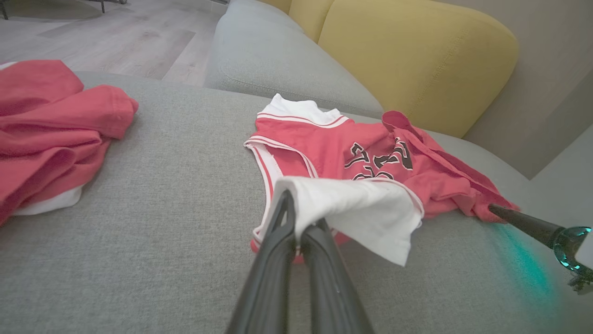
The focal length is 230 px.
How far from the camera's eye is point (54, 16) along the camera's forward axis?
1.408 m

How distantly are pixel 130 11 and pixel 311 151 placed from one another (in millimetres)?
2592

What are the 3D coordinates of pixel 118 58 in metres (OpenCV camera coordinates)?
(-0.966, -0.562, 1.208)

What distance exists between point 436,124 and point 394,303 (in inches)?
28.94

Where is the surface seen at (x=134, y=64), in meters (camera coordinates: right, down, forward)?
(-0.867, -0.517, 1.195)

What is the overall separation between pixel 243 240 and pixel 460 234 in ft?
0.863

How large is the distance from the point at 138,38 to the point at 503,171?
2.027 meters

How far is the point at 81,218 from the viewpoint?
163 mm

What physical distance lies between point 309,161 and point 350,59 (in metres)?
0.957

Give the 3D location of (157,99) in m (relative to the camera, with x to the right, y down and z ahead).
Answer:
(-0.194, -0.086, 0.316)

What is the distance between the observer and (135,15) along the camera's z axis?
6.201ft

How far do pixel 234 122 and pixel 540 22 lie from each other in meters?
0.965

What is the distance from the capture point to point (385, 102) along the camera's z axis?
0.801 meters

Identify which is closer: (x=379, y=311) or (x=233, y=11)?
(x=379, y=311)

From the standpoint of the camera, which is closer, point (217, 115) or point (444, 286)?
point (444, 286)

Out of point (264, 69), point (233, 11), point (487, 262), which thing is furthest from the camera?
point (233, 11)

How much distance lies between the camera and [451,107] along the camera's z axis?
0.720 metres

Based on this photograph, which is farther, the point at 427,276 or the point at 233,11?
the point at 233,11

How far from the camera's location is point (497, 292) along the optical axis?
23.1 centimetres

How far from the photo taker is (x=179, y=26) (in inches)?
79.32

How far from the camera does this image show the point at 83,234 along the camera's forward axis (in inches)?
6.14

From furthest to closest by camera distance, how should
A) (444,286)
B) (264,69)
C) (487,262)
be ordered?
(264,69), (487,262), (444,286)

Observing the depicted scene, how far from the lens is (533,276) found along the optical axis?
26.7 cm
